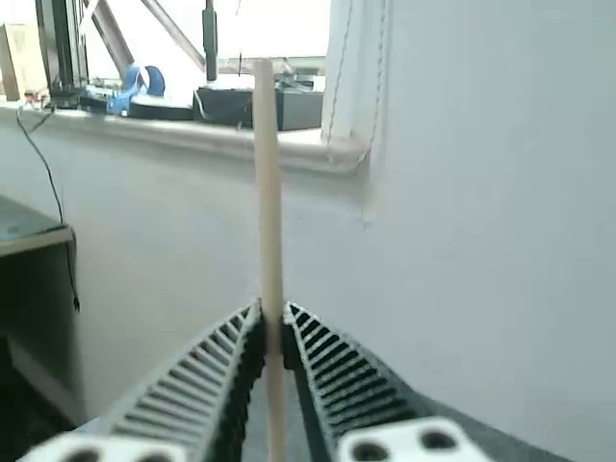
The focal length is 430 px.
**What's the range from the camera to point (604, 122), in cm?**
I'd estimate 33.6cm.

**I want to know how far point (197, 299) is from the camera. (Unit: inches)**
The camera is 28.5in from point (197, 299).

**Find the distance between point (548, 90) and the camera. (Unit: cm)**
About 35.5cm from the camera.

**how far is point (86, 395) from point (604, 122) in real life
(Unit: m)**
1.245m or so.

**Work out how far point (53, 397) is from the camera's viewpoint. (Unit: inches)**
Estimated at 51.2in.

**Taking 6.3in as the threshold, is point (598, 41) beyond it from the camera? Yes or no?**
Yes.

